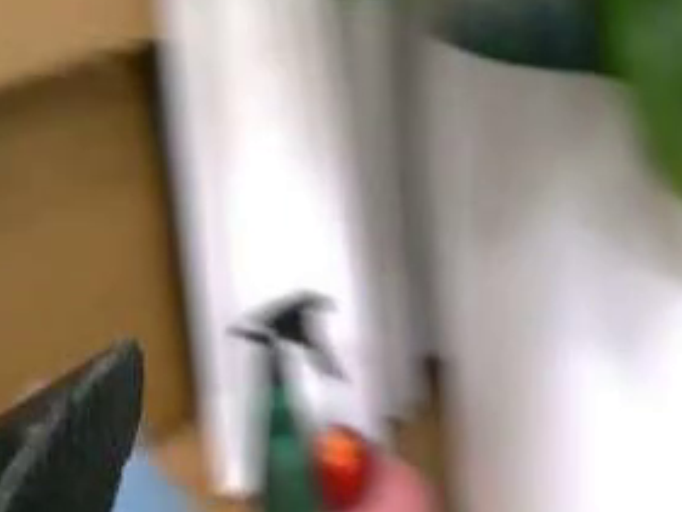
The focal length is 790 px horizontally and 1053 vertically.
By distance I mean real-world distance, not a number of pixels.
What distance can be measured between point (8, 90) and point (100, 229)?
161 mm

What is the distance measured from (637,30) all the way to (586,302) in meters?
0.18

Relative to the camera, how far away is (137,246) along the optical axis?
101.1 centimetres

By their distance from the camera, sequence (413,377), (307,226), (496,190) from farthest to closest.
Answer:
(413,377) → (307,226) → (496,190)

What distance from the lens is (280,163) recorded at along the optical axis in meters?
0.86

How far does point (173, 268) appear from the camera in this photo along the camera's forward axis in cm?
105.5

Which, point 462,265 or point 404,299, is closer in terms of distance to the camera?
point 462,265

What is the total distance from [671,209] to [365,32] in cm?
42.0

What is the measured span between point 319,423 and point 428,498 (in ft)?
0.47

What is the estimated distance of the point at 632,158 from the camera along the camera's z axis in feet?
1.76

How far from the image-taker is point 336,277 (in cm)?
87.7

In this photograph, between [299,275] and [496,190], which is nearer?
[496,190]

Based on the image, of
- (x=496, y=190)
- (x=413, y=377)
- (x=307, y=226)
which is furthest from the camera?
(x=413, y=377)

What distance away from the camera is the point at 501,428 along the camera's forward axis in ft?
2.23

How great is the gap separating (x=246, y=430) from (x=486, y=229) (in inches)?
15.80

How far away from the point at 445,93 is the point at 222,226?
0.32m

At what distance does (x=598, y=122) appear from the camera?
0.54 m

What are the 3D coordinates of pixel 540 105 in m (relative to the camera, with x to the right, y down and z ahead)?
(0.144, -0.081, 0.568)

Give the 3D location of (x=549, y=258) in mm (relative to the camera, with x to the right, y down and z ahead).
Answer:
(161, 2, 596)

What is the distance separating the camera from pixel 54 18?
0.84 m

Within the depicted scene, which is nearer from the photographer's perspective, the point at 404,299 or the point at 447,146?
the point at 447,146

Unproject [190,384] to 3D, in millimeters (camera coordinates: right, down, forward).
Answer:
(-208, 136, 1102)

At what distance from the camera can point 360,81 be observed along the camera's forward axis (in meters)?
0.87
